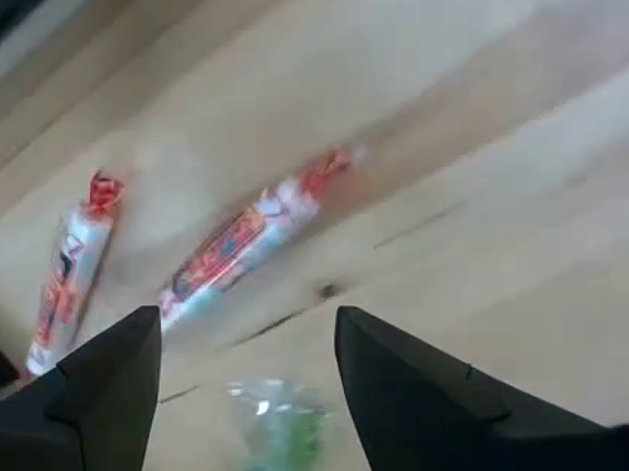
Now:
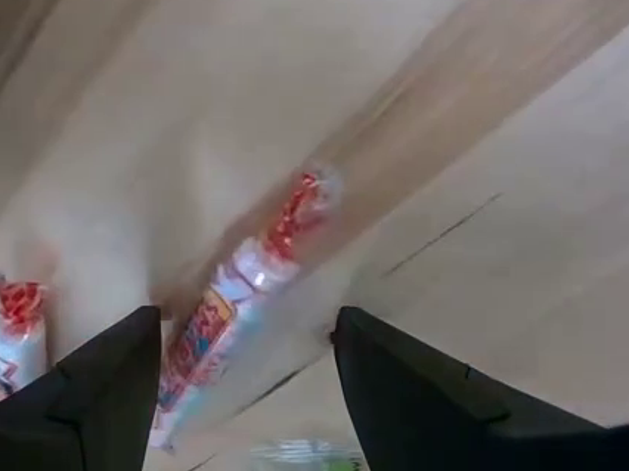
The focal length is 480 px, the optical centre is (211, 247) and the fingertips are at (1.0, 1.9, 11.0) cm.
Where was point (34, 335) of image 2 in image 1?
[106, 225]
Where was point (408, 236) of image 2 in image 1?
[401, 214]
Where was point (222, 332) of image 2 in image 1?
[248, 241]
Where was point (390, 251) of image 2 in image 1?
[385, 227]
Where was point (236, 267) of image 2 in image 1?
[277, 192]
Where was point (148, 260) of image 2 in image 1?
[209, 185]
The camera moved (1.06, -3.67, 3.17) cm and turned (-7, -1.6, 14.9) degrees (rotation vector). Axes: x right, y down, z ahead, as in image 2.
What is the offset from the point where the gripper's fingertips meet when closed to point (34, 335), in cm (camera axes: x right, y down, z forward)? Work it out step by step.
Same point in image 1: (106, 225)
Lens distortion: small
Corrected for the turn = (106, 225) rotated by (7, 1.6, -14.9) degrees = (109, 193)
Disparity in y = 193 - 335 = -142 px
Pixels from centre = 193 - 247 = -54 px
Depth = (focal length · move down - pixels from centre · move ahead) / disparity = (480 · (-3.67) - (-54) · 3.17) / (-142) = (-1761.6 - (-171.18)) / (-142) = -1590.42 / (-142) = 11.2 cm
Right of the camera = (x - centre x) · depth / focal length = (34 - 211) · 11.2 / 480 = -4.1 cm
Down from the camera = (y - centre y) · depth / focal length = (335 - 247) · 11.2 / 480 = 2.1 cm
From the fingertips = (right, down, depth) - fingertips = (-4.1, 2.1, 11.2) - (1.0, 1.9, 11.0) = (-5.1, 0.2, 0.2) cm
Between the fingers? no
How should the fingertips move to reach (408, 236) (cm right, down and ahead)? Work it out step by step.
Same point in image 1: (401, 214)
Lens distortion: small
Corrected for the turn = (401, 214) rotated by (7, 1.6, -14.9) degrees = (398, 103)
Disparity in y = 103 - 236 = -133 px
Pixels from centre = 103 - 247 = -144 px
Depth = (focal length · move down - pixels from centre · move ahead) / disparity = (480 · (-3.67) - (-144) · 3.17) / (-133) = (-1761.6 - (-456.48)) / (-133) = -1305.12 / (-133) = 9.8 cm
Right of the camera = (x - centre x) · depth / focal length = (408 - 211) · 9.8 / 480 = 4.0 cm
Down from the camera = (y - centre y) · depth / focal length = (236 - 247) · 9.8 / 480 = -0.2 cm
From the fingertips = (right, down, depth) - fingertips = (4.0, -0.2, 9.8) - (1.0, 1.9, 11.0) = (3.0, -2.1, -1.2) cm
Between the fingers? no
